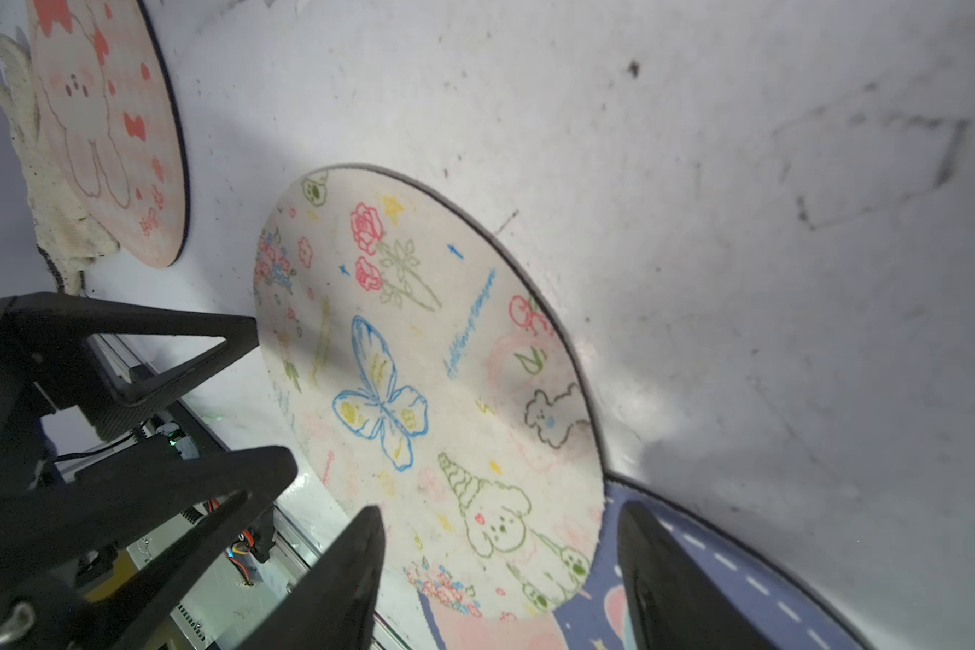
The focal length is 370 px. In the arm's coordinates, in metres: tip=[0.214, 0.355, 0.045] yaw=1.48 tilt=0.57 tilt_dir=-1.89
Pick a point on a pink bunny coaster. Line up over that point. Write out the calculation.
Pink bunny coaster: pixel (110, 124)
Spot straight below the gripper: (546, 461)
Offset right in the image ≈ -0.273 m
Offset up in the image ≈ 0.105 m
Image right, in the arm's axes = (cos(yaw), sin(yaw)) = (cos(1.48), sin(1.48)) = (0.091, 0.996)
Image up, in the arm's axes = (-sin(yaw), cos(yaw)) = (-0.996, 0.091)
Move = offset right × image right + offset up × image up = -0.273 × (0.091, 0.996) + 0.105 × (-0.996, 0.091) = (-0.129, -0.262) m
New position = tip + move = (0.214, 0.355) + (-0.129, -0.262) = (0.085, 0.093) m
Length of the move = √((-0.129)² + (-0.262)²) = 0.292 m
Lined up before the move (within 0.02 m)? 0.292 ≥ 0.02, so no
